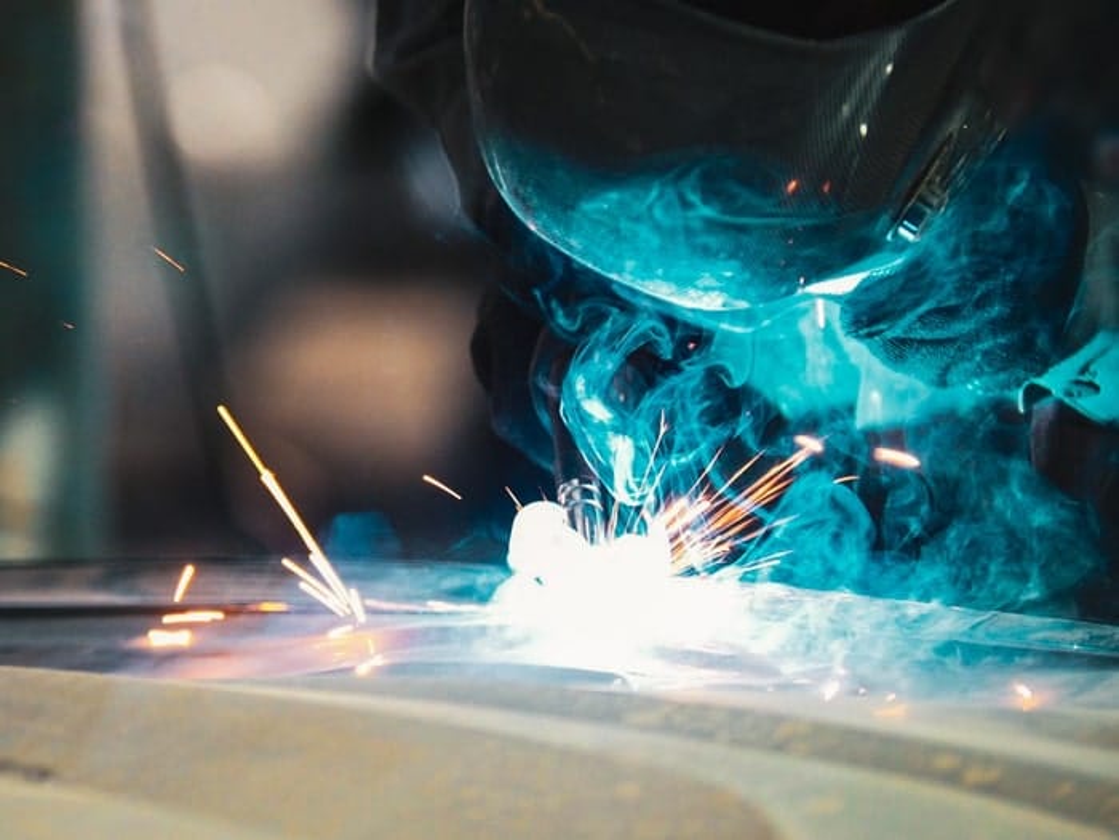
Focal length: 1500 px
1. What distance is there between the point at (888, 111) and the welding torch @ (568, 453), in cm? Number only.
23.8
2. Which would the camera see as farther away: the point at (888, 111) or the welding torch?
welding torch
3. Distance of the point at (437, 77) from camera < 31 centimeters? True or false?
False.
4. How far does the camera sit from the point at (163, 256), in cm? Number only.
82.3
